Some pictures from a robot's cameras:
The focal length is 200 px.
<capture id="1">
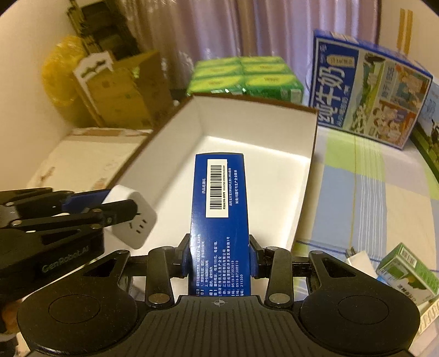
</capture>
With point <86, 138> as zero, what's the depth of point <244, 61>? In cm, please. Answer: -55.5
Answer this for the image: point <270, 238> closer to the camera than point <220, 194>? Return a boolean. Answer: false
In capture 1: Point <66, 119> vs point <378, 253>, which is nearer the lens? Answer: point <378, 253>
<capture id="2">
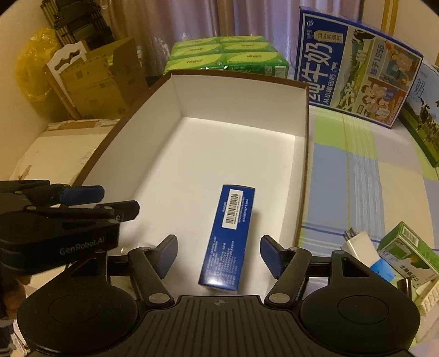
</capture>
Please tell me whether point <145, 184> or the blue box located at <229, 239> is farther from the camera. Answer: point <145, 184>
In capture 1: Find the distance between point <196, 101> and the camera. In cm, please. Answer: 37.1
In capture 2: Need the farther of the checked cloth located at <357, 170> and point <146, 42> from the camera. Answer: point <146, 42>
